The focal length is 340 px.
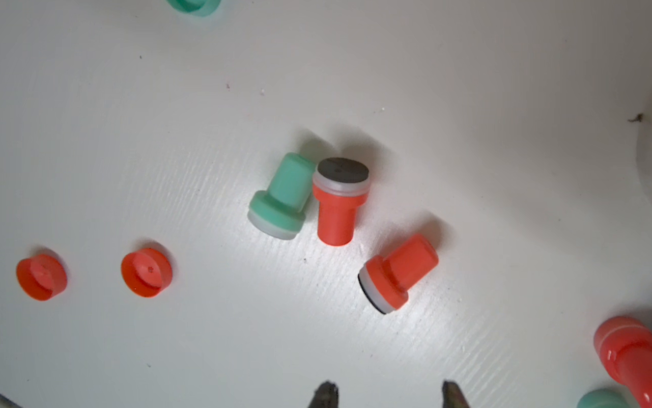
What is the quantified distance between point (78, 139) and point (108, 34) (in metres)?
0.06

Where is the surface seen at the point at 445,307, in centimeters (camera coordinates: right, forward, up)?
(6.4, 17.0, -5.1)

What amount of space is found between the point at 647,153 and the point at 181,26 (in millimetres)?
215

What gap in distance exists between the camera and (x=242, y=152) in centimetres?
18.4

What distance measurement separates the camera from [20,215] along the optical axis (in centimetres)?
23.8

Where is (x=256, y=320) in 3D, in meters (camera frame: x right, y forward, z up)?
(-0.038, 0.208, -0.063)

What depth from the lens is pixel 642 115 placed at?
123 mm

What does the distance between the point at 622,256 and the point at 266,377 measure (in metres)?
0.20

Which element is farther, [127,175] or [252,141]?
[127,175]

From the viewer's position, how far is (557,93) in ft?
0.43

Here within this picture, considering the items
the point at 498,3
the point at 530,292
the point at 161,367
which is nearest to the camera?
the point at 498,3

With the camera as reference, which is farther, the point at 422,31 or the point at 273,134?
the point at 273,134

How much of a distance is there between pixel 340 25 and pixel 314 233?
0.09 meters

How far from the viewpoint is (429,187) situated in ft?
0.52

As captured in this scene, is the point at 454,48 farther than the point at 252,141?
No

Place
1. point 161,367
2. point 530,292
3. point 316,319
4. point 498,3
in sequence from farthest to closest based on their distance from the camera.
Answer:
point 161,367, point 316,319, point 530,292, point 498,3

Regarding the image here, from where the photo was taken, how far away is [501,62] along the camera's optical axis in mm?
137

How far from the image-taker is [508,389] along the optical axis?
0.17 metres

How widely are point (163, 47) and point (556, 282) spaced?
0.22 metres

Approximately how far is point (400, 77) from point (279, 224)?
8.2 cm

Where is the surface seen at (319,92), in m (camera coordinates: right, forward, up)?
(-0.001, 0.164, 0.048)

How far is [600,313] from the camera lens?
146mm

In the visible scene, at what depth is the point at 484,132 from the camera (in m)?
0.14
